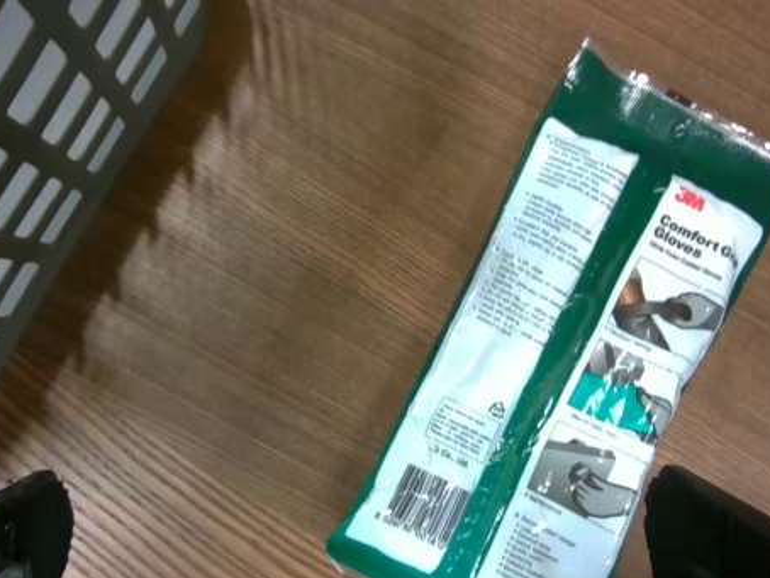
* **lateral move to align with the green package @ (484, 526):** Right: 61mm.
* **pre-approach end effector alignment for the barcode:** Right: 33mm; down: 133mm.
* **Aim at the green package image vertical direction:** Down.
